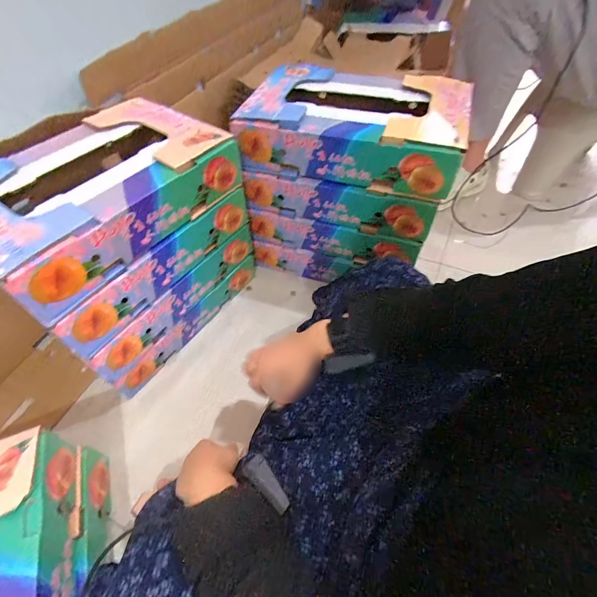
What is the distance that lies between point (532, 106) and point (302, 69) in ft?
2.576

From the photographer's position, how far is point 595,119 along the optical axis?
2.708ft

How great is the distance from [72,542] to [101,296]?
1.104ft

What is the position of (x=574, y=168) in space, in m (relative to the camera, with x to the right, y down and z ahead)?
(0.805, -0.377, 0.966)

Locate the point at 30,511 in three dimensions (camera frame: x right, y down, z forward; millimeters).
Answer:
(-323, 257, 400)

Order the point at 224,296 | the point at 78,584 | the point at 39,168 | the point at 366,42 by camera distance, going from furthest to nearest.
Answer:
the point at 366,42
the point at 224,296
the point at 39,168
the point at 78,584

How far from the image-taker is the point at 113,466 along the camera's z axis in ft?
1.944

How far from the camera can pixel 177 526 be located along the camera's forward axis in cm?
38.2

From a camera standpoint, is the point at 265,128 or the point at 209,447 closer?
the point at 209,447

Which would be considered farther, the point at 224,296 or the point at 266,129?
the point at 224,296

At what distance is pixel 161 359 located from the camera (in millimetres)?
706

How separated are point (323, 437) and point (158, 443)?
32.6cm

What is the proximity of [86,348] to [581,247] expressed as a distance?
4.372 feet

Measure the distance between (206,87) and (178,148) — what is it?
58.6 centimetres

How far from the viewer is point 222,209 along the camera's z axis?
2.076ft

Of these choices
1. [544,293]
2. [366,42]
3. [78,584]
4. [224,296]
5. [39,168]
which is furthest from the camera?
[366,42]

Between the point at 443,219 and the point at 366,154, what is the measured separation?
491 mm

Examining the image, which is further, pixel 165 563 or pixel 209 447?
pixel 209 447

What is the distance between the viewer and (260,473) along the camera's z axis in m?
0.392

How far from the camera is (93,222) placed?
0.434m

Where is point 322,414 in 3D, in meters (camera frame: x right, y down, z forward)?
(0.038, 0.184, 0.528)

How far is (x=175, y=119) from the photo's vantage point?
590 mm

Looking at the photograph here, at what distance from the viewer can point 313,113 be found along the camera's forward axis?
56.7cm
